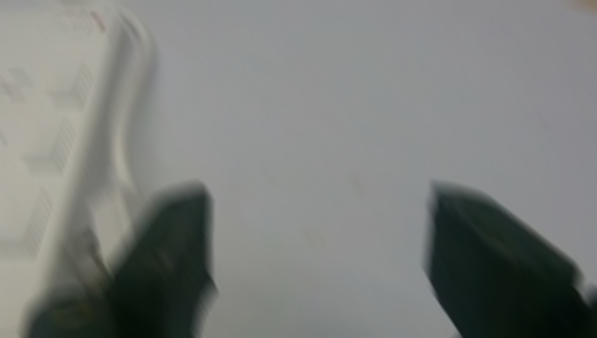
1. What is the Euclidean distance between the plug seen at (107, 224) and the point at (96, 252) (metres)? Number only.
0.021
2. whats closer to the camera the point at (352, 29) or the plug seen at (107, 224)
plug seen at (107, 224)
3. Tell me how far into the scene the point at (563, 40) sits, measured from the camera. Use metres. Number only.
0.373
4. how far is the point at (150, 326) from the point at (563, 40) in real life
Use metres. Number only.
0.396
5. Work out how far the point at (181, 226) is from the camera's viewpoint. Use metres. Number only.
0.084
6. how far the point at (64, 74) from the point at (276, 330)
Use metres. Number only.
0.174
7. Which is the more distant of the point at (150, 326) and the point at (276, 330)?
point at (276, 330)
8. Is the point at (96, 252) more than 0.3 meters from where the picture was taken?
No.
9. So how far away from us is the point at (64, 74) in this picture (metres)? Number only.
0.248
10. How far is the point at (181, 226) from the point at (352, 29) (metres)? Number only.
0.298
